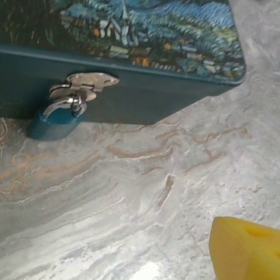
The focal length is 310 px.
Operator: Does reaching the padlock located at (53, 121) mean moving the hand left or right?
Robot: Left
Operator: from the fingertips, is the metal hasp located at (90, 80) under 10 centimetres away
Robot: Yes
